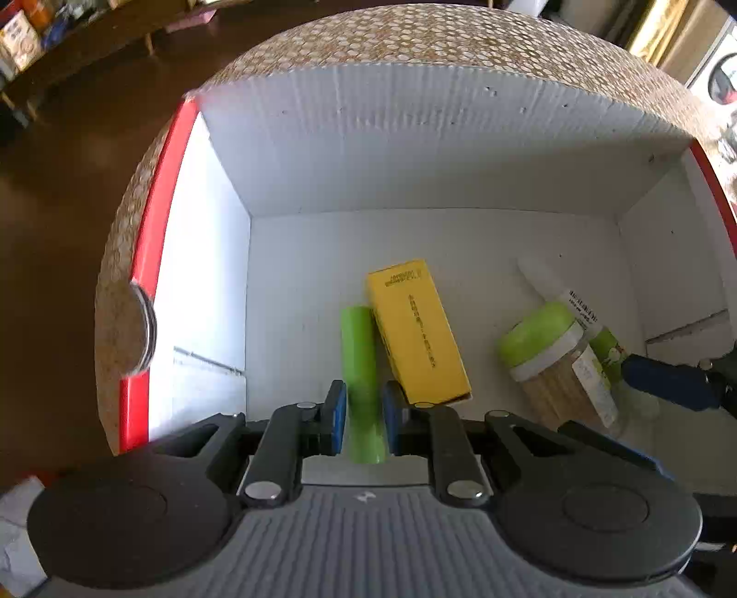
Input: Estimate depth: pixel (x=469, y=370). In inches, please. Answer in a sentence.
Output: The camera sees pixel (x=469, y=370) at a depth of 7.2 inches.
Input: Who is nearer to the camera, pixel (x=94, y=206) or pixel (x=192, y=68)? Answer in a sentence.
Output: Comparing how far pixel (x=94, y=206) and pixel (x=192, y=68) are from the camera, the nearer is pixel (x=94, y=206).
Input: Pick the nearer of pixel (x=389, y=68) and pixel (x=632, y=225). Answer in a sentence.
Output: From the camera's viewpoint, the closer of pixel (x=389, y=68) and pixel (x=632, y=225) is pixel (x=389, y=68).
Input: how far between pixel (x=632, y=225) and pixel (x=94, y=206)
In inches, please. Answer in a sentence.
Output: distance from pixel (x=632, y=225) to pixel (x=94, y=206) is roughly 50.2 inches
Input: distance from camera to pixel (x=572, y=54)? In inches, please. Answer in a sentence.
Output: The estimated depth of pixel (x=572, y=54) from the camera is 11.4 inches.
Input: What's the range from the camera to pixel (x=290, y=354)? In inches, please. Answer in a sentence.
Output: The camera is separated from pixel (x=290, y=354) by 7.3 inches.
